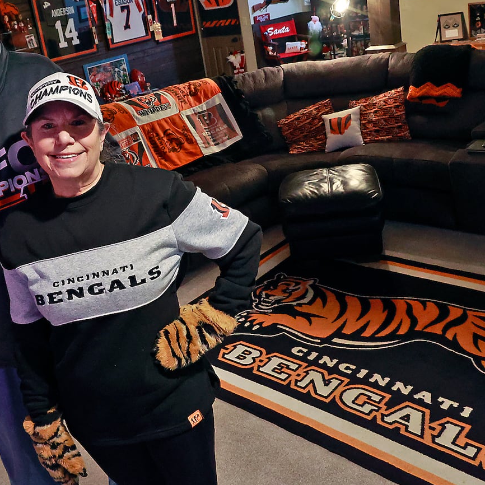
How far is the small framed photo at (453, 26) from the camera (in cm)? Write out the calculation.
Edges: (451, 12), (451, 40)
Actual span ≈ 28.1 cm
Span in the image = 40 − 12 = 28 px
Focal length ≈ 590 px
Depth = focal length × actual span / span in the image = 590 × 28.1 / 28 = 592.1 cm
